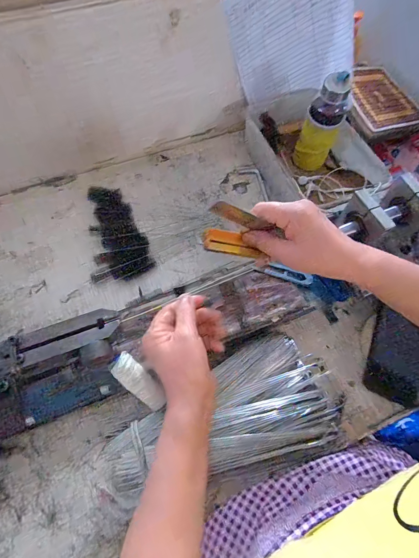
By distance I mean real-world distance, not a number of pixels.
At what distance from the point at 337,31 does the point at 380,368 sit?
0.547 metres

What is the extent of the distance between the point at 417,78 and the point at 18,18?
51.00 inches

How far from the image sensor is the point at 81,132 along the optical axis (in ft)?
1.936

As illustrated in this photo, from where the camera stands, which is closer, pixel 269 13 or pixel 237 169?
pixel 269 13

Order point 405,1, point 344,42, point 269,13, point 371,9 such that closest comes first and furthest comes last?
point 269,13, point 344,42, point 405,1, point 371,9

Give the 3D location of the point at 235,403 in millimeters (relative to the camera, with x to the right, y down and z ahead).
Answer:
(34, 167, 421)

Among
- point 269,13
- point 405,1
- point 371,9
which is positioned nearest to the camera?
point 269,13

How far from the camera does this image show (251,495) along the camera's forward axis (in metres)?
0.366

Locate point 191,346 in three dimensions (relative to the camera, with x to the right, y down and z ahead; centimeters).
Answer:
(-1.8, 6.8, 31.4)

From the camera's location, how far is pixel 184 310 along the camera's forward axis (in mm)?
347

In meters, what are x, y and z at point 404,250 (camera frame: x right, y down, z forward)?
(0.279, -0.041, 0.450)

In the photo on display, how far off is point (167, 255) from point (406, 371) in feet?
1.330

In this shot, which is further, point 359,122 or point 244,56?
point 359,122

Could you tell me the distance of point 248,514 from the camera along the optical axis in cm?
35.8

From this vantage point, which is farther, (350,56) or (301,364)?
(350,56)

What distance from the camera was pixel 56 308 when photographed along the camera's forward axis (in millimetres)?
496

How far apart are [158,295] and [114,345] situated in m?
0.094

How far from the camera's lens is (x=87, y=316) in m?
0.331

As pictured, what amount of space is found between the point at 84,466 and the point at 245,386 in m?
0.234

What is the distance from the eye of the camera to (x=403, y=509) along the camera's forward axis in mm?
232

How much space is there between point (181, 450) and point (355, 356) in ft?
1.015

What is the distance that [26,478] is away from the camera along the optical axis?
40.0cm

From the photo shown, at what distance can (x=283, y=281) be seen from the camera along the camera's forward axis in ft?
1.552
